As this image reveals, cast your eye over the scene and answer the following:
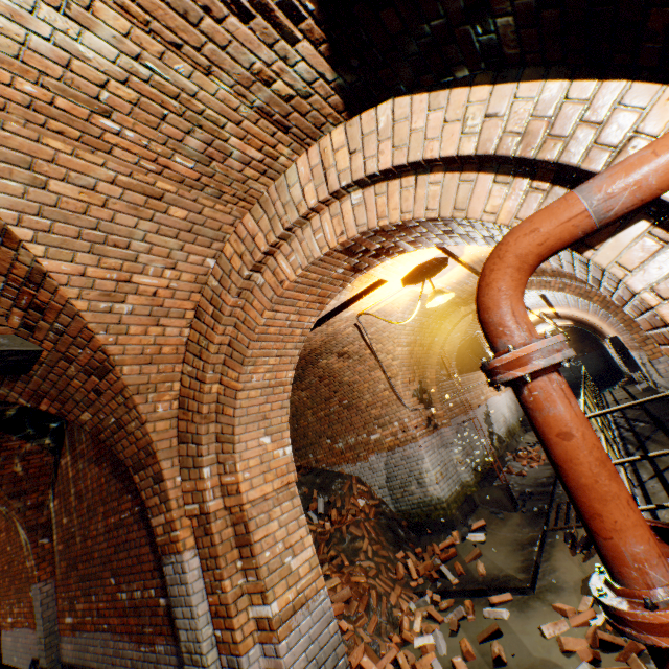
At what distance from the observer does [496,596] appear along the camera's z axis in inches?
192

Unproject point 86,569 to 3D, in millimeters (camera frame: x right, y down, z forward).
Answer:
(-3717, 3513, 5008)

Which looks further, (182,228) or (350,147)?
(182,228)

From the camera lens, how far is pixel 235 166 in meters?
2.48

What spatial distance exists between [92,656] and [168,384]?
472 cm

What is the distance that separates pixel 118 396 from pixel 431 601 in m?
5.63

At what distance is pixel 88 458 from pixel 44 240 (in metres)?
4.24

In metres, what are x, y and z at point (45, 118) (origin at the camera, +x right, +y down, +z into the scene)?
(-1.55, -1.15, 1.79)

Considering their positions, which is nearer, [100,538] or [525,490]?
[100,538]

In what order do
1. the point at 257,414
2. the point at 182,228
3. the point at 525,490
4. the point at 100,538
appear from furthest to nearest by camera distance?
1. the point at 525,490
2. the point at 100,538
3. the point at 257,414
4. the point at 182,228

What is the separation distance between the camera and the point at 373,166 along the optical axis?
6.91ft

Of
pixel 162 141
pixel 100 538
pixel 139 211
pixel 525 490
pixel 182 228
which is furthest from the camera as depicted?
pixel 525 490

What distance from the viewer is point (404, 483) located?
753 cm

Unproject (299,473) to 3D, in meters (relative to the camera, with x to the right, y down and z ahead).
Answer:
(-0.85, 3.37, 8.14)

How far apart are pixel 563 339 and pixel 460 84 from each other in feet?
4.67

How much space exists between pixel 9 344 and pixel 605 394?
16.7 meters

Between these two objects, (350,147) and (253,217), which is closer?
(350,147)

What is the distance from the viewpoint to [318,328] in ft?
18.9

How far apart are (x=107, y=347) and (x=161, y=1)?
7.73ft

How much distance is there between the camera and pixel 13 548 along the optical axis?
7.64 metres

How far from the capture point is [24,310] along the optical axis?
2.62 metres

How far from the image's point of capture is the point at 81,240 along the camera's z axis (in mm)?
2346

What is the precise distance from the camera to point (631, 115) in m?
1.37
